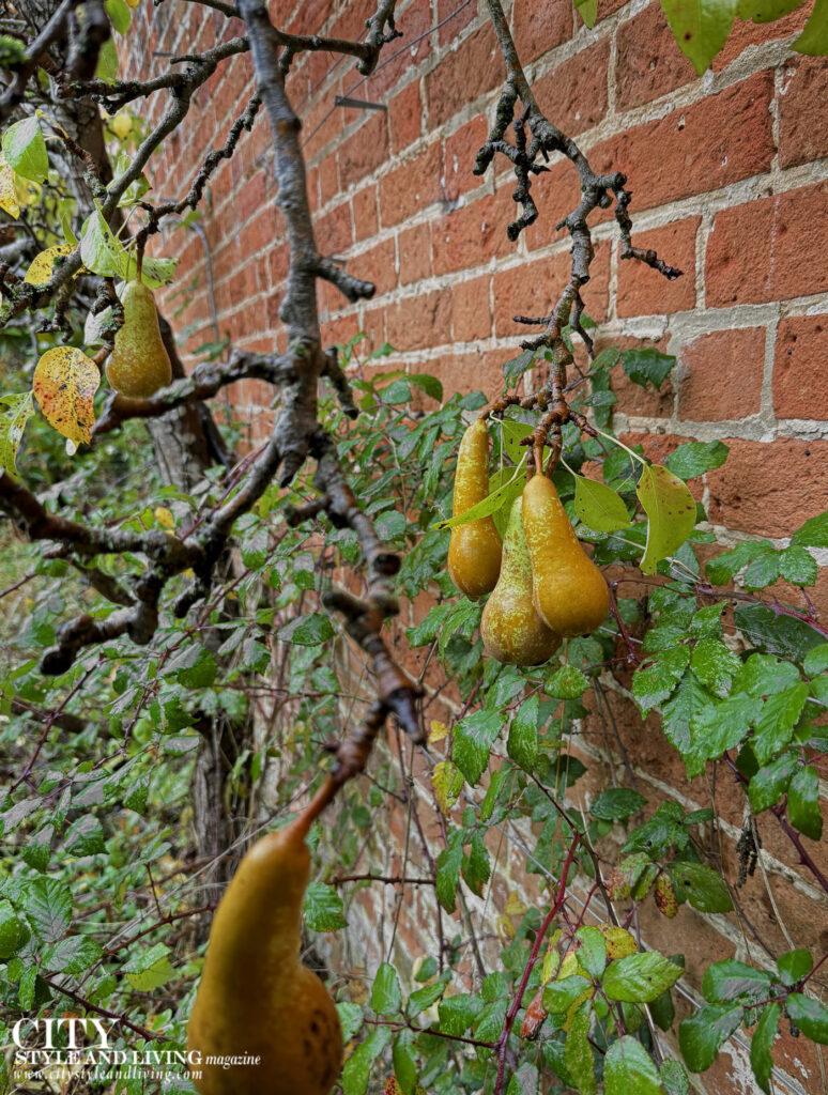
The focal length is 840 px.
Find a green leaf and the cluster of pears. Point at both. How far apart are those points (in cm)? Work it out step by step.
Green leaf: pixel (663, 513), depth ≈ 56.5 cm
Cluster of pears: pixel (522, 563), depth ≈ 54.6 cm
Gap across the image ≈ 10.3 cm
Depth gap = 56.5 − 54.6 = 1.9 cm
Straight-line distance = √(gap across the image² + depth gap²) = √(10.3² + 1.9²) = 10.5 cm
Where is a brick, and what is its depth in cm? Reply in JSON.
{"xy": [694, 144], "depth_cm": 80.7}
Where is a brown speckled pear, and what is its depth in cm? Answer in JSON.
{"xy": [480, 533], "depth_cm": 58.4}
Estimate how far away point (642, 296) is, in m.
0.902
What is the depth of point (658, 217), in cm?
86.2
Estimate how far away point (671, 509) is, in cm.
56.3
